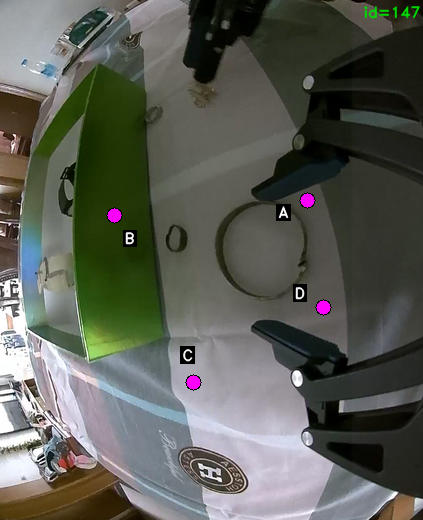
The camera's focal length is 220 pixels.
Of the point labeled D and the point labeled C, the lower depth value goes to the point labeled D.
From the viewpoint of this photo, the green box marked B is 14.7 cm away.
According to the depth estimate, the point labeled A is 12.0 cm from the camera.
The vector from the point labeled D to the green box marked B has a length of 15.1 cm.
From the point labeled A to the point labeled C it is 15.5 cm.
